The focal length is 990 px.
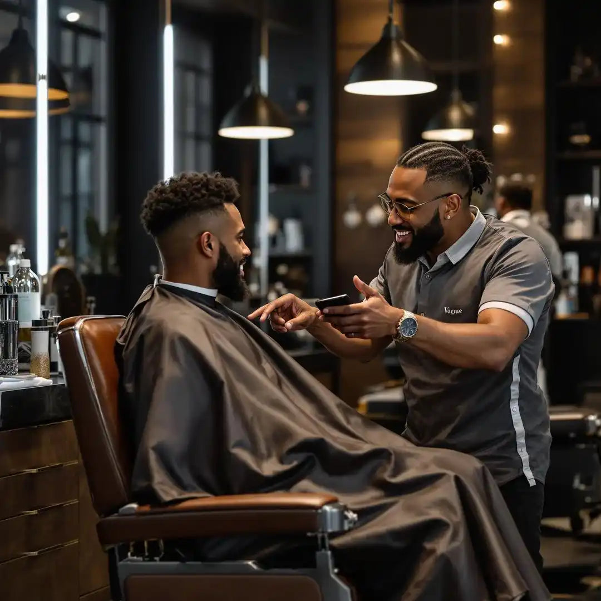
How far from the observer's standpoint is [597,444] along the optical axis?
14.9ft

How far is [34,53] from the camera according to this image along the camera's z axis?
4262 mm

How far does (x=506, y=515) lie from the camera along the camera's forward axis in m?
2.03

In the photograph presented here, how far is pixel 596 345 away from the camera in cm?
723

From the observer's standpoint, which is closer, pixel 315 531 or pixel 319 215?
pixel 315 531

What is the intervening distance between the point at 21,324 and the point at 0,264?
110 centimetres

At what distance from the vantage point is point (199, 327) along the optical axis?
7.01ft

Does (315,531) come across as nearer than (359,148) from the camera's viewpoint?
Yes

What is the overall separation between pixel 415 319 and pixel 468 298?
238mm

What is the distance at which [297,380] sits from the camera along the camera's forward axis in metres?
2.30

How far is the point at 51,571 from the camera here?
284 cm

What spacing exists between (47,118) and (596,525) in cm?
339

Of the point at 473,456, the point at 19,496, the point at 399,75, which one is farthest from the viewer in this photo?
the point at 399,75

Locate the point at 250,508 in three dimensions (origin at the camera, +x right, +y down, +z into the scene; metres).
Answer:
(-0.09, 0.38, 1.79)

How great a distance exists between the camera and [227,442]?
2004 millimetres

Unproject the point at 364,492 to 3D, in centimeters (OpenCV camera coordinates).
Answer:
(13, 39, 203)

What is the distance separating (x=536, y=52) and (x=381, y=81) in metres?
3.77

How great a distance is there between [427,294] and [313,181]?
480 centimetres

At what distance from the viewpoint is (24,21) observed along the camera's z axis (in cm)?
439

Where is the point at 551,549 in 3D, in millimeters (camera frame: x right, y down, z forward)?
(1155, 1145, 4566)

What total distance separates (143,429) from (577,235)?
233 inches

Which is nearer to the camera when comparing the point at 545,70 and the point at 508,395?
the point at 508,395

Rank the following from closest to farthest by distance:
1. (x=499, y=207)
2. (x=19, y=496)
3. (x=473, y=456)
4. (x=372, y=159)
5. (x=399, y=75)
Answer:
(x=473, y=456) < (x=19, y=496) < (x=399, y=75) < (x=499, y=207) < (x=372, y=159)
